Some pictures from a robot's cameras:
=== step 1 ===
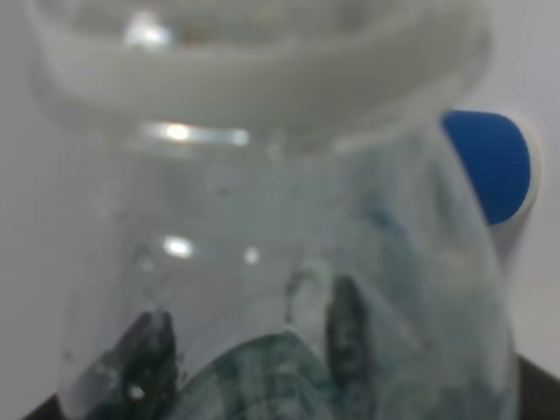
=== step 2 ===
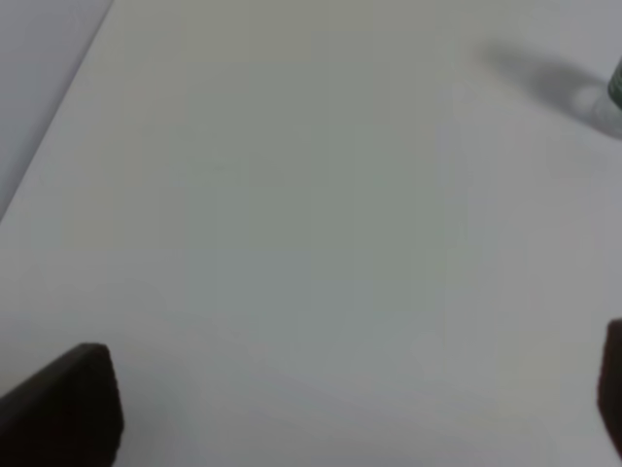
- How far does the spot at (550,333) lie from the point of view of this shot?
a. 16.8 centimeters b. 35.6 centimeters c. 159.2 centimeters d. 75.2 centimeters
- b
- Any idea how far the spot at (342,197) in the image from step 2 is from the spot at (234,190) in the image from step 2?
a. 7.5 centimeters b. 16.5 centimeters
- a
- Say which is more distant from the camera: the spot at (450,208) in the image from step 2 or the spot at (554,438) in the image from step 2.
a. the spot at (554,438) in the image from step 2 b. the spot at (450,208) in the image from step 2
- b
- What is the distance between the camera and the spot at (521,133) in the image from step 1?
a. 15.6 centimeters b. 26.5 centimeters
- b
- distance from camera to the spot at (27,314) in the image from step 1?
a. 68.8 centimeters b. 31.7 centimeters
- b
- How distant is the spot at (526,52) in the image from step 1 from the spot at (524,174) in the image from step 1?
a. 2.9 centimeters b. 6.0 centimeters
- b
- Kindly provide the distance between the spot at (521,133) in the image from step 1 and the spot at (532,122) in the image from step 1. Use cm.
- 0.8 centimeters
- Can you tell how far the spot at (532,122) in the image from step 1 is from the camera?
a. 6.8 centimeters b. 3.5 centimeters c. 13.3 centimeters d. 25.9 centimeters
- d
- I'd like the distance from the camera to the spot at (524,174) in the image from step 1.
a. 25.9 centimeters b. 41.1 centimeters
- a
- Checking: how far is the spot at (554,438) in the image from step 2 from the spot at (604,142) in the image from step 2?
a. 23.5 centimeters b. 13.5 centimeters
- a
